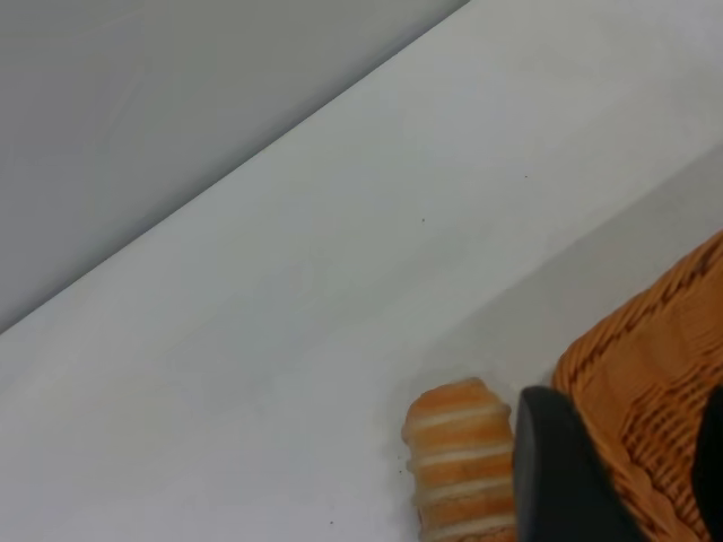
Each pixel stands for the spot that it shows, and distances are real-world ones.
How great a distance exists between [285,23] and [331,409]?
26.1cm

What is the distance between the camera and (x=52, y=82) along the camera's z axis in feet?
1.326

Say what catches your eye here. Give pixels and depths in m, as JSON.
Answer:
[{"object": "bread", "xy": [459, 456], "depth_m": 0.370}]

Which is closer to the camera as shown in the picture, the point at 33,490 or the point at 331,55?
the point at 33,490

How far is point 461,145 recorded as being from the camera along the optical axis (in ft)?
1.614

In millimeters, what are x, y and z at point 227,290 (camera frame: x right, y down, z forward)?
(-101, 8, 492)

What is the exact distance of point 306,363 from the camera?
458mm

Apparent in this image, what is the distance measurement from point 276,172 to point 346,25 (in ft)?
0.386

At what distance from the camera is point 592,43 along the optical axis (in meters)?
0.497

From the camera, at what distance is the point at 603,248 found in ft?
1.446

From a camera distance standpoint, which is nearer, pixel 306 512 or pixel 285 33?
pixel 306 512

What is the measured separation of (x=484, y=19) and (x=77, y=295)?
1.214 ft

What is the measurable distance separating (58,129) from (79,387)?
18.0 centimetres

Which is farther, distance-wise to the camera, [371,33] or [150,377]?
[371,33]

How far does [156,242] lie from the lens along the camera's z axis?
20.60 inches

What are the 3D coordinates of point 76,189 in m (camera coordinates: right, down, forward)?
(-0.200, -0.062, 0.478)

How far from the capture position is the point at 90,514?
45.3 centimetres

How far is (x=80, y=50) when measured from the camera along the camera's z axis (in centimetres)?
39.9
